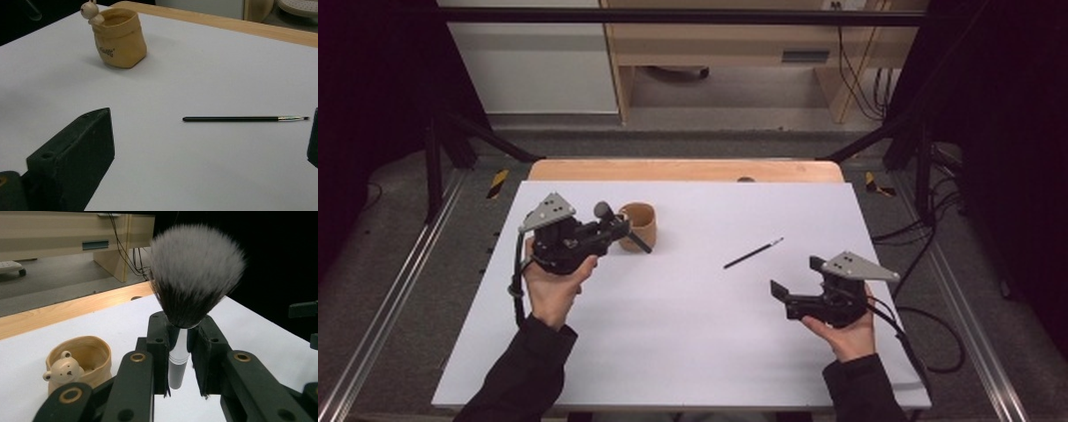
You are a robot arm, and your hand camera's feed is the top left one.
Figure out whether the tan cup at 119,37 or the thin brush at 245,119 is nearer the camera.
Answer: The closer one is the thin brush.
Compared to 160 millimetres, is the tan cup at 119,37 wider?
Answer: nope
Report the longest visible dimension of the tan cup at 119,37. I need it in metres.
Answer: Estimated 0.108 metres.
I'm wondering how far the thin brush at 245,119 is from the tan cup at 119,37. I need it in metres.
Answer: Around 0.223 metres.
